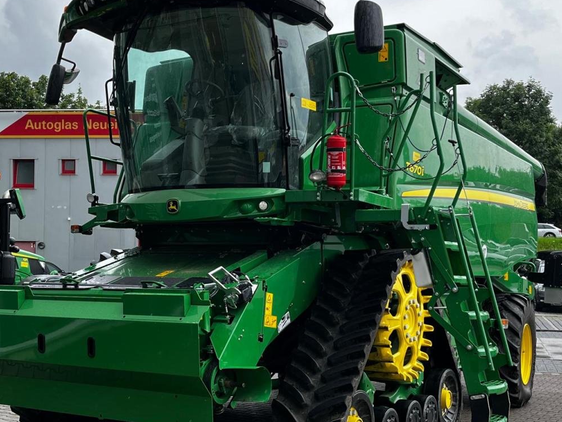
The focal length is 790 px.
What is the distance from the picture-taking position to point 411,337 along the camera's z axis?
21.9ft

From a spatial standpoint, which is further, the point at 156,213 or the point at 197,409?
the point at 156,213

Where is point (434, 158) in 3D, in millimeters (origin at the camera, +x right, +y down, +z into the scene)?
(1574, -535, 8099)

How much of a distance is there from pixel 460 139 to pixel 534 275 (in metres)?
5.30

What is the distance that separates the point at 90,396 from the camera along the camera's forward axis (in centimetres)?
562

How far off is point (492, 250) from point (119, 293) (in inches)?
213

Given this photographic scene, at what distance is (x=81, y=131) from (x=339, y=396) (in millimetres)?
19400

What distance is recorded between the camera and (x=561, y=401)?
10029mm

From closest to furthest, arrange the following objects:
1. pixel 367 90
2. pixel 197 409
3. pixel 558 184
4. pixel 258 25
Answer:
pixel 197 409 → pixel 258 25 → pixel 367 90 → pixel 558 184

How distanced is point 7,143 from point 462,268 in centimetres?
1928

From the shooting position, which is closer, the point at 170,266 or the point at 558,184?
the point at 170,266

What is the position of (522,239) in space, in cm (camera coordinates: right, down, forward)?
(336, 40, 1102)

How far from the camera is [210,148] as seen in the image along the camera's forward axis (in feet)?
20.7

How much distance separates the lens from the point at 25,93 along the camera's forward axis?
1917 inches

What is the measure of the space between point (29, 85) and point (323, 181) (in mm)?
46481

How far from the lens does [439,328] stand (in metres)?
7.39

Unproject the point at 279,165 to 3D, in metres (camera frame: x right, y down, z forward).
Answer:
(-0.01, -0.36, 6.30)

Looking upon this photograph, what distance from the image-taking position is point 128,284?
237 inches

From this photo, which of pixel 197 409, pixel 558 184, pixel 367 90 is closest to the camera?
pixel 197 409

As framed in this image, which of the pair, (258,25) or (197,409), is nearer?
(197,409)

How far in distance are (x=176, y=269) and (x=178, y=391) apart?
1.33 meters

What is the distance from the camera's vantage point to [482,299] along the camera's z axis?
7.21 meters

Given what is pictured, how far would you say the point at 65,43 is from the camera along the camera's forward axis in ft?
22.9
